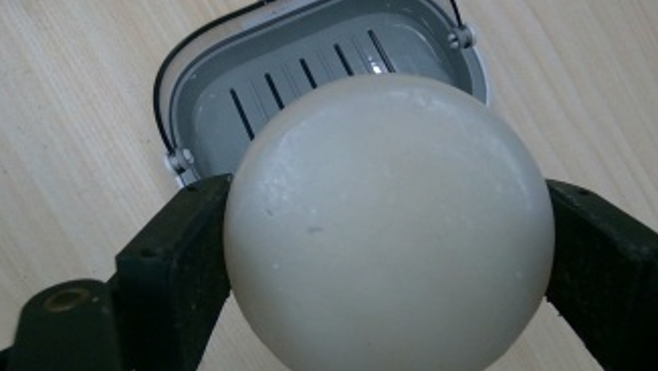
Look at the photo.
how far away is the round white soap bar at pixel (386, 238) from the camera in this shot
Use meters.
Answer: 0.078
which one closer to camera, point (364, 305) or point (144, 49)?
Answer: point (364, 305)
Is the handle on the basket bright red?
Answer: No, it's black.
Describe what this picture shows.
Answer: A gripper with two black jaws holds a large, round, off-white object above a grey basket with slots in its base, on a light wood-look surface.
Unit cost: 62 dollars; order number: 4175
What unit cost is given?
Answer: The unit cost given is 62 dollars.
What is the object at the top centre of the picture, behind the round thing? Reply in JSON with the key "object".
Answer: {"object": "grey basket"}
